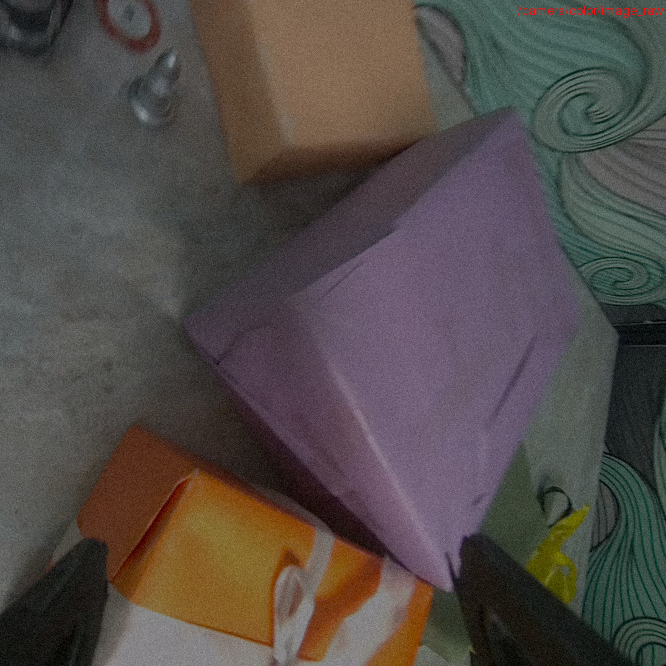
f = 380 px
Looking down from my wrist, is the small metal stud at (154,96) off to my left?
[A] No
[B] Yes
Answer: B
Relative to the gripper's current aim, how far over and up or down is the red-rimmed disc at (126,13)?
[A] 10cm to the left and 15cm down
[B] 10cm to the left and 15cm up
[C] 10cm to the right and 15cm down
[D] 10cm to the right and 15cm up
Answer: B
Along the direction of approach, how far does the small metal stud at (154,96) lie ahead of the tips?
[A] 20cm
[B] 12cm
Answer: A
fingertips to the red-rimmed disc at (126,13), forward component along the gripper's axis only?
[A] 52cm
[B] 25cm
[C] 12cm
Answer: B
